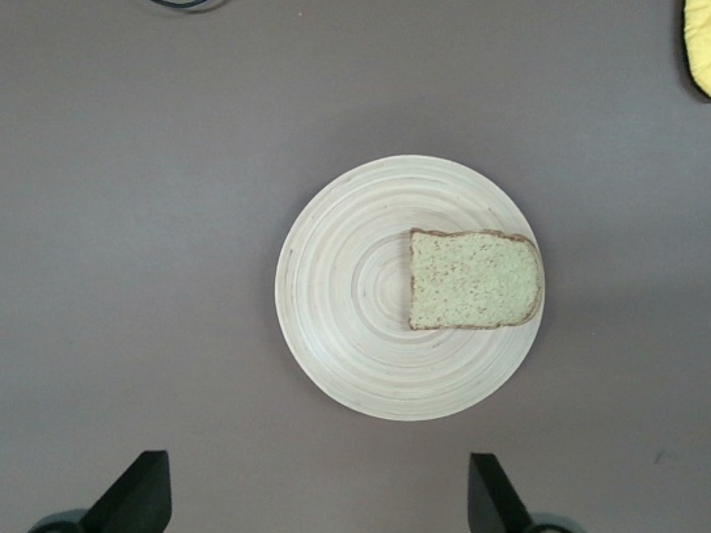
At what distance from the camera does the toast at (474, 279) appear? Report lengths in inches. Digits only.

22.5

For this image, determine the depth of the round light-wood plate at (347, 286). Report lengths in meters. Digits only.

0.605

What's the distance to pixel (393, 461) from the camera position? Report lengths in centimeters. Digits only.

63.7

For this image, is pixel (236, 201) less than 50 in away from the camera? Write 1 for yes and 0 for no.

1

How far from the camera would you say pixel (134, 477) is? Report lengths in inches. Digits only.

5.1

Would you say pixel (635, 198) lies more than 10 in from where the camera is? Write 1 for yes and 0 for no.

1

